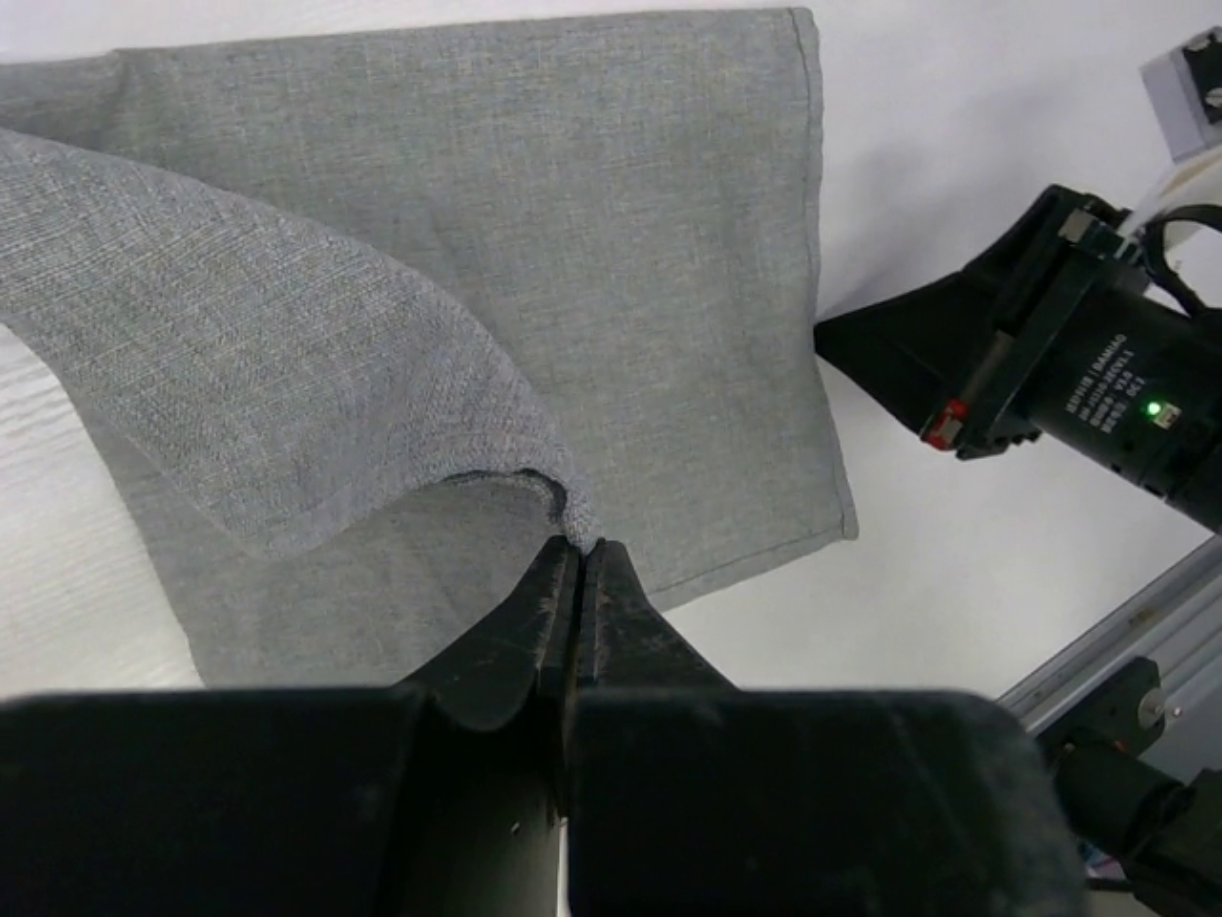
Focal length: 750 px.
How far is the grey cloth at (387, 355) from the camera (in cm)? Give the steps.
Actual size ≈ 28.4 cm
Opposite edges: (65, 380), (809, 323)
Size in the image = sqrt((809 - 65)^2 + (380 - 323)^2) = 746 px
Depth = focal length * actual size / size in the image = 750 * 28.4 / 746 = 28.6 cm
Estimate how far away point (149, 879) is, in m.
0.029
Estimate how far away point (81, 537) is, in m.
0.249
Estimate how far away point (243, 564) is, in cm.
26.7
